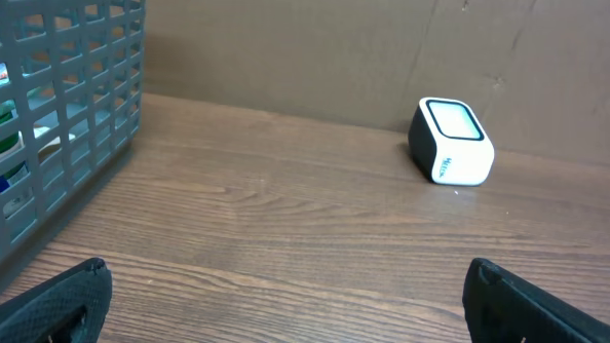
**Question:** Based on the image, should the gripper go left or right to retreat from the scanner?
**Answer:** left

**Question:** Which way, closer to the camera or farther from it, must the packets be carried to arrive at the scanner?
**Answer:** farther

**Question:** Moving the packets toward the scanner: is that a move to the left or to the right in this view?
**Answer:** right

